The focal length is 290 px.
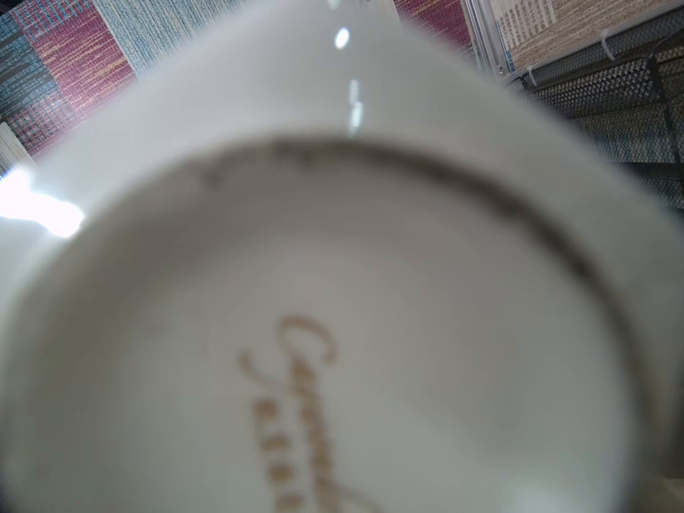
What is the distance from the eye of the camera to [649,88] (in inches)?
11.52

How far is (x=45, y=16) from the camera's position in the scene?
52.5 centimetres

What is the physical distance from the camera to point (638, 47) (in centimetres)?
38.3

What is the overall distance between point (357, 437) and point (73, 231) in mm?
67

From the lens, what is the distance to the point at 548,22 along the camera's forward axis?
503 mm

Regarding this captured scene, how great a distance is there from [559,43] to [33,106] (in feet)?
3.29

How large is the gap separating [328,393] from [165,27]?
0.76 metres

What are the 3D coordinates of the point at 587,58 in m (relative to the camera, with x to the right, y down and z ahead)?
(0.370, -0.280, 0.443)

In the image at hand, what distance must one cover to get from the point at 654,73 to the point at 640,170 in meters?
0.28

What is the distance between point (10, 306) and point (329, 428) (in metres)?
0.07

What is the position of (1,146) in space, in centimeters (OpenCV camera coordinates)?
(-70.4, -21.2, 56.8)

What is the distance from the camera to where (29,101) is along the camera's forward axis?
0.56 metres

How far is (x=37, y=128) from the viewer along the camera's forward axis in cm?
56.9

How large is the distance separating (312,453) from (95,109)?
796mm

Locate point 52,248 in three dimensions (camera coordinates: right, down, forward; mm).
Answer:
(-60, -2, 58)

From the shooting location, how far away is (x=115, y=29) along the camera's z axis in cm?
54.4

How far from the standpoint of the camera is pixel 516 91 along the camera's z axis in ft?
1.90

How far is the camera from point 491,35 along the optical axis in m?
0.61
